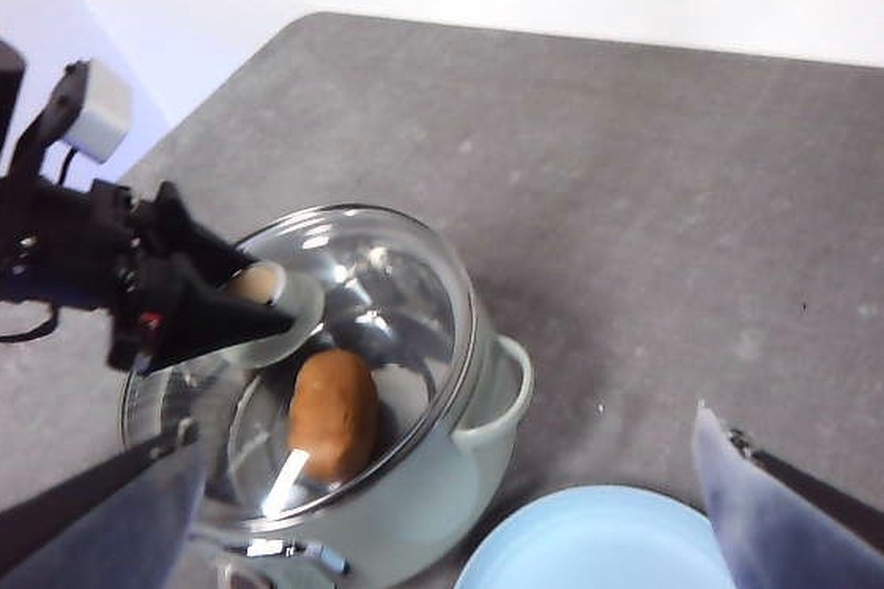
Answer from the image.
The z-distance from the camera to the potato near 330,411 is 46 cm.
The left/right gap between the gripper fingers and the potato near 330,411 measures 8 cm left.
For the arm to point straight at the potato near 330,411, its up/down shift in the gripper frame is 16 cm down.
